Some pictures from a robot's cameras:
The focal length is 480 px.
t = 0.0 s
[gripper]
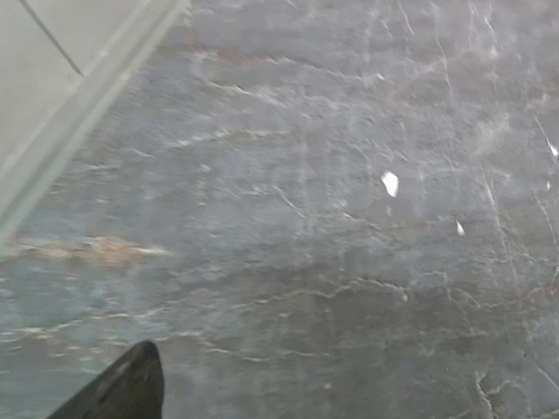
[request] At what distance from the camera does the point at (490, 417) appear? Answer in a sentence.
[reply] The camera is separated from the point at (490, 417) by 0.155m.
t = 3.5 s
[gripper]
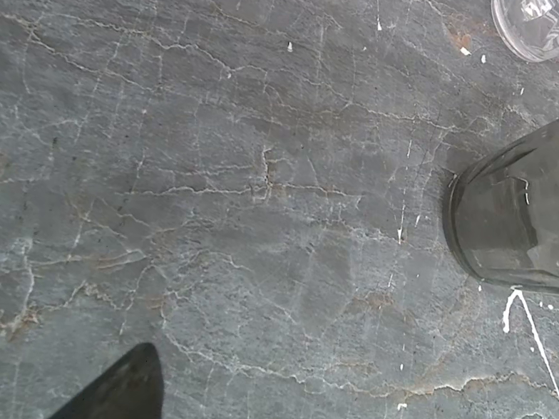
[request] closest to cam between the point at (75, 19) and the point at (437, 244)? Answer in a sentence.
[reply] For the point at (75, 19) versus the point at (437, 244), closer to the camera is the point at (75, 19).
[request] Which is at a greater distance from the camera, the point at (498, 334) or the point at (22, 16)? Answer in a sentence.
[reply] In terms of distance to the camera, between the point at (498, 334) and the point at (22, 16) the larger belongs to the point at (498, 334).
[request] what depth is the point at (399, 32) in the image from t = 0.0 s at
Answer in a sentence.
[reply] From where the picture was taken, the point at (399, 32) in the image from t = 0.0 s is about 0.237m away.
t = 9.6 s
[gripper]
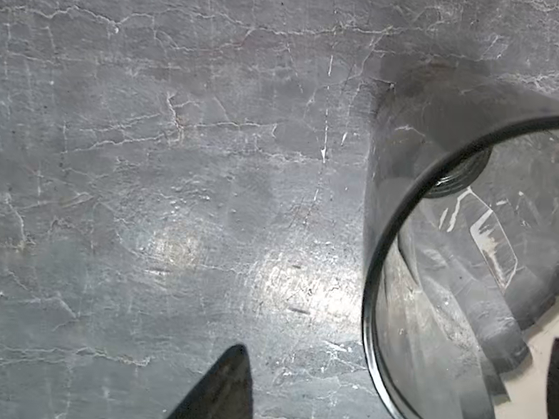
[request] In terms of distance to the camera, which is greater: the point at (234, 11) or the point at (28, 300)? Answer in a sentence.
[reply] Of the pair the point at (234, 11) and the point at (28, 300), the one farther out is the point at (28, 300).
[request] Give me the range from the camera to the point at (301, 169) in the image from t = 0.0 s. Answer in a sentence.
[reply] The distance between the camera and the point at (301, 169) in the image from t = 0.0 s comes out to 0.215m.
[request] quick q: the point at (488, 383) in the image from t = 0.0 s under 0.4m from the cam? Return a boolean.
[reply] True
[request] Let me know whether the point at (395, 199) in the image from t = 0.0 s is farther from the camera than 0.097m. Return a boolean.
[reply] True
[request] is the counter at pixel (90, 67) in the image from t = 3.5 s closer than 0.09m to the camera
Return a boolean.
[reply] False
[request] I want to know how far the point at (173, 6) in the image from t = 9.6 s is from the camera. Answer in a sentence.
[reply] The distance between the camera and the point at (173, 6) in the image from t = 9.6 s comes out to 0.221m.
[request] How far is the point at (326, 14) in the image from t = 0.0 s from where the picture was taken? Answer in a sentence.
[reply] Measured from the camera, the point at (326, 14) in the image from t = 0.0 s is 0.256m away.
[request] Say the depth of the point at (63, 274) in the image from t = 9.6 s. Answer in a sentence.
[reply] The distance between the camera and the point at (63, 274) in the image from t = 9.6 s comes out to 0.278m.
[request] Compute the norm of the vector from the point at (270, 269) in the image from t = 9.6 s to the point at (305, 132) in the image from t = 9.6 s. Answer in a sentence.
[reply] The real-world distance between the point at (270, 269) in the image from t = 9.6 s and the point at (305, 132) in the image from t = 9.6 s is approximately 0.071m.
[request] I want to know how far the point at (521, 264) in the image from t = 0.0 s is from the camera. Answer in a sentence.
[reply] The estimated depth of the point at (521, 264) in the image from t = 0.0 s from the camera is 0.170m.
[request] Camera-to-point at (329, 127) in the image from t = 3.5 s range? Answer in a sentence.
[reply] The photo places the point at (329, 127) in the image from t = 3.5 s at a depth of 0.231m.
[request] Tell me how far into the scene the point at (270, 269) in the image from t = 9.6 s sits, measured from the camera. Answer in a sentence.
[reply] The camera is separated from the point at (270, 269) in the image from t = 9.6 s by 0.266m.
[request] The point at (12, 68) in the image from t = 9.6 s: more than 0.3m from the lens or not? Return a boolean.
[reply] False
